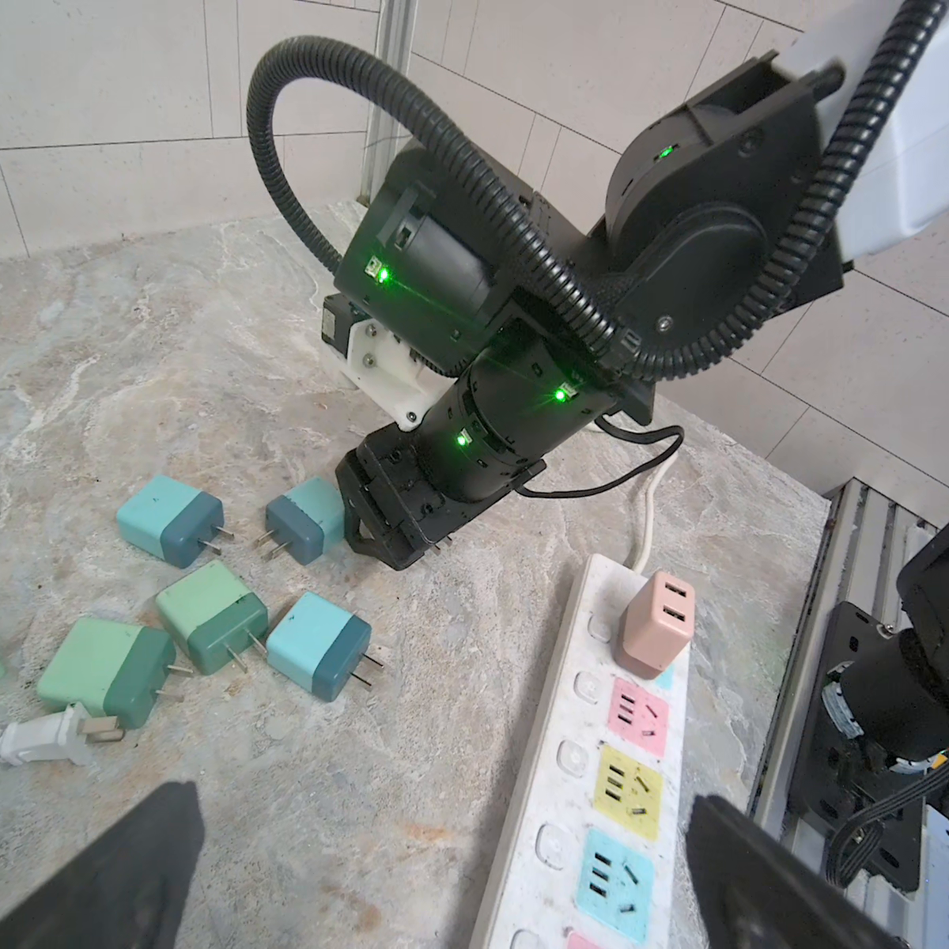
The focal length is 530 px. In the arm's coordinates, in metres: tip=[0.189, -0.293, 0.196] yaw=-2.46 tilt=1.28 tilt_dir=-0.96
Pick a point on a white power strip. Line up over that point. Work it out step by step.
White power strip: pixel (608, 781)
Going straight down, the gripper lands: below the image
Offset right in the image ≈ 0.126 m
Offset up in the image ≈ 0.071 m
Image right, in the arm's axes = (cos(yaw), sin(yaw)) = (cos(-2.46), sin(-2.46)) = (-0.777, -0.630)
Image up, in the arm's axes = (-sin(yaw), cos(yaw)) = (0.630, -0.777)
Move = offset right · image right + offset up · image up = 0.126 · (-0.777, -0.630) + 0.071 · (0.630, -0.777) = (-0.053, -0.135) m
Goal = tip + move = (0.189, -0.293) + (-0.053, -0.135) = (0.136, -0.428) m
Length of the move = √((-0.053)² + (-0.135)²) = 0.145 m
Lined up before the move (within 0.02 m)? 0.145 ≥ 0.02, so no
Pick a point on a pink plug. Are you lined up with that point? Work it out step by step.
Pink plug: pixel (658, 625)
Going straight down, the gripper lands: below the image
Offset right in the image ≈ 0.150 m
Offset up in the image ≈ 0.134 m
Image right, in the arm's axes = (cos(yaw), sin(yaw)) = (cos(-2.46), sin(-2.46)) = (-0.777, -0.630)
Image up, in the arm's axes = (-sin(yaw), cos(yaw)) = (0.630, -0.777)
Move = offset right · image right + offset up · image up = 0.150 · (-0.777, -0.630) + 0.134 · (0.630, -0.777) = (-0.032, -0.199) m
Goal = tip + move = (0.189, -0.293) + (-0.032, -0.199) = (0.157, -0.492) m
Length of the move = √((-0.032)² + (-0.199)²) = 0.202 m
Lined up (within 0.02 m)? 0.202 ≥ 0.02, so no
